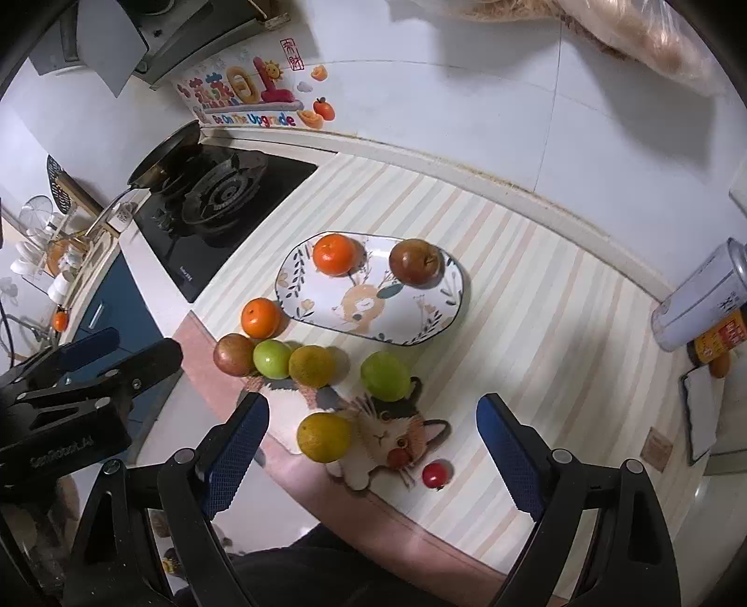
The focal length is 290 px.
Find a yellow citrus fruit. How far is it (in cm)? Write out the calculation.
Position in the image: (312, 363)
Endpoints: (289, 360), (334, 371)
Size in pixels = √((334 - 289)² + (371 - 360)²) = 46 px
True size ≈ 5.7 cm
Distance = focal length · true size / size in pixels = 290 · 5.7 / 46 = 35.9 cm
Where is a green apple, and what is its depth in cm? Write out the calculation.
Position in the image: (385, 376)
Endpoints: (366, 358), (405, 397)
Size in pixels = √((405 - 366)² + (397 - 358)²) = 55 px
True size ≈ 6.3 cm
Distance = focal length · true size / size in pixels = 290 · 6.3 / 55 = 33.2 cm
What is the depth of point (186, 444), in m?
1.20
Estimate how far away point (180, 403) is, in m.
1.30
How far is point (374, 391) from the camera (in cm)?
32.3
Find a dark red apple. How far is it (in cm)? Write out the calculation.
Position in the image: (413, 257)
Endpoints: (389, 262), (441, 262)
Size in pixels = 441 - 389 = 52 px
True size ≈ 6.9 cm
Distance = focal length · true size / size in pixels = 290 · 6.9 / 52 = 38.5 cm
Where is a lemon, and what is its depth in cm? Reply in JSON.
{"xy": [322, 435], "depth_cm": 29.8}
